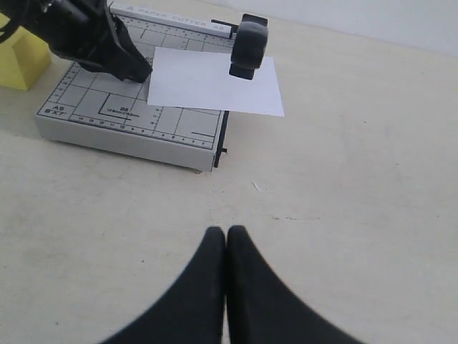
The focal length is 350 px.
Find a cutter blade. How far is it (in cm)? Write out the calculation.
Location: (248, 46)
Opposite edges: (234, 43), (264, 51)
Span in the image = √((264 - 234)² + (51 - 43)²) = 31 px
Real span ≈ 2.3 cm
Depth = focal length × real span / span in the image = 350 × 2.3 / 31 = 26.0 cm
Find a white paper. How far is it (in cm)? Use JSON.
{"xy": [215, 82], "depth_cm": 41.2}
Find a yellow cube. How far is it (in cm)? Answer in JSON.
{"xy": [25, 60], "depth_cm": 39.8}
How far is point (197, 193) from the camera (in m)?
0.353
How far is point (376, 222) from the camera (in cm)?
36.3
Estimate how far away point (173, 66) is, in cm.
42.0
